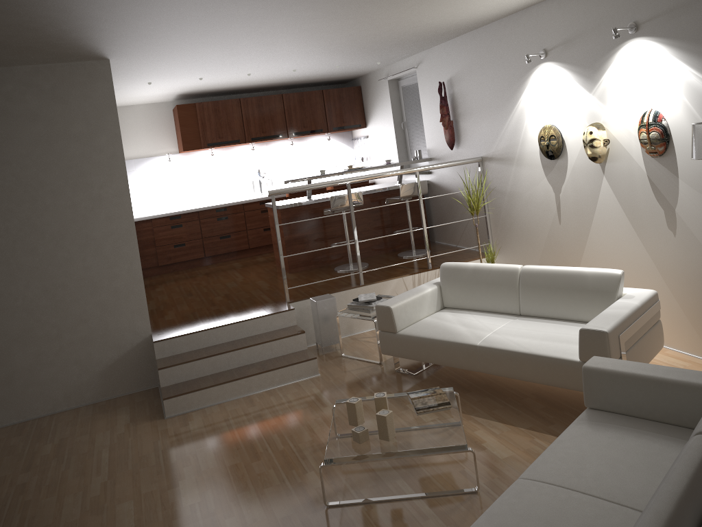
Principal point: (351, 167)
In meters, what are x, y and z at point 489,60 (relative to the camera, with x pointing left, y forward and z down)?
(-1.38, 5.98, -1.06)

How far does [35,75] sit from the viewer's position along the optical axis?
4.83 m

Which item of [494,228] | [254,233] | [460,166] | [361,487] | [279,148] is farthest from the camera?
[279,148]

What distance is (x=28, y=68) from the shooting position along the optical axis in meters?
4.82

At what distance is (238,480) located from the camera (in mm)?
3437

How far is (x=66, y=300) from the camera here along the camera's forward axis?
4890 mm

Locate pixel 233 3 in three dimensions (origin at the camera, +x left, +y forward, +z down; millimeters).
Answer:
(743, 3791, -1036)

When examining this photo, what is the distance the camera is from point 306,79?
27.6 ft

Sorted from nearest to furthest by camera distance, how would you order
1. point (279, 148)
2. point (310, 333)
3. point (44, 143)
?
point (44, 143)
point (310, 333)
point (279, 148)

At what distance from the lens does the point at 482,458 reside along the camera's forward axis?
3317 millimetres

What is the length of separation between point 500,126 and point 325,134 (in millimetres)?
4024

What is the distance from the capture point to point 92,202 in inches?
196

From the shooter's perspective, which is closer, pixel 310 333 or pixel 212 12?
pixel 212 12

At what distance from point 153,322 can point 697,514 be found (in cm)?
472

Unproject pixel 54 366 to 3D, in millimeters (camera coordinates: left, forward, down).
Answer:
(2396, 4851, 1610)

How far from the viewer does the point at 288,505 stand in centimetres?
313

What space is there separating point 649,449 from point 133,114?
7.66 m

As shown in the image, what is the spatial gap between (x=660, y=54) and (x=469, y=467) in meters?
2.97

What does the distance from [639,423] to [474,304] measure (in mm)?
2019

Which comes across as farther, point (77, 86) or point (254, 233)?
point (254, 233)

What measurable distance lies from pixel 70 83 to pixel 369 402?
3452 millimetres

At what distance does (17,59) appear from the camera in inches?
179

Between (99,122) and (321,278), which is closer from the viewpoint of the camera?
(99,122)
